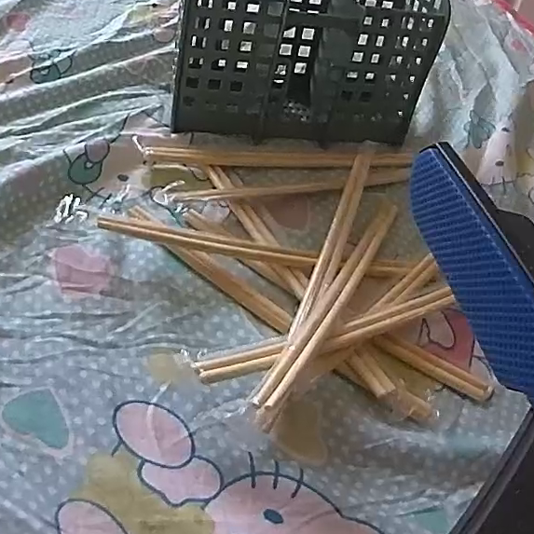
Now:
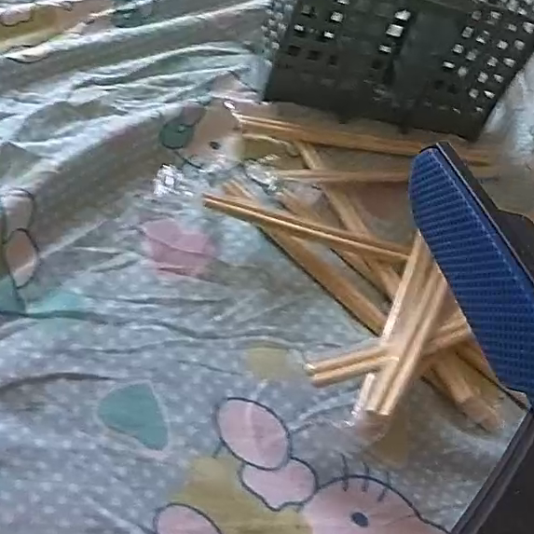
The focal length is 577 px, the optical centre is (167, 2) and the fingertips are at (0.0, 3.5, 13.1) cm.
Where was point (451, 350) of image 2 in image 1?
[368, 344]
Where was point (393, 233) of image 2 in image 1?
[306, 240]
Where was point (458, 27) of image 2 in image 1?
[352, 36]
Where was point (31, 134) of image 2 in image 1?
out of view
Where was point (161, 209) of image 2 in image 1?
[67, 237]
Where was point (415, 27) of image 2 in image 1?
[321, 44]
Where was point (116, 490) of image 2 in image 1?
[18, 485]
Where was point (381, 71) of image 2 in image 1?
[285, 91]
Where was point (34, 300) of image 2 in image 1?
out of view
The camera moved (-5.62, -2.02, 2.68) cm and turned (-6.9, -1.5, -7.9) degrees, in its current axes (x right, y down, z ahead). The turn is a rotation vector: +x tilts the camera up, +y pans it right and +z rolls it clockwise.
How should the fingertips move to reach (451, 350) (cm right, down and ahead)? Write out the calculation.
Same point in image 1: (368, 344)
Lens distortion: too large to triangulate
Depth by eye ≈ 21.2 cm
Right of the camera ≈ 13.5 cm
Down from the camera ≈ 16.6 cm
From the fingertips = (right, down, depth) - fingertips = (13.5, 16.6, 21.2) - (0.0, 3.5, 13.1) = (13.5, 13.1, 8.1) cm
Between the fingers? no
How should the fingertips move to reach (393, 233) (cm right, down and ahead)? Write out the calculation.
Same point in image 1: (306, 240)
Lens distortion: too large to triangulate
Depth by eye ≈ 28.4 cm
Right of the camera ≈ 12.6 cm
Down from the camera ≈ 12.9 cm
From the fingertips = (right, down, depth) - fingertips = (12.6, 12.9, 28.4) - (0.0, 3.5, 13.1) = (12.6, 9.4, 15.3) cm
Between the fingers? no
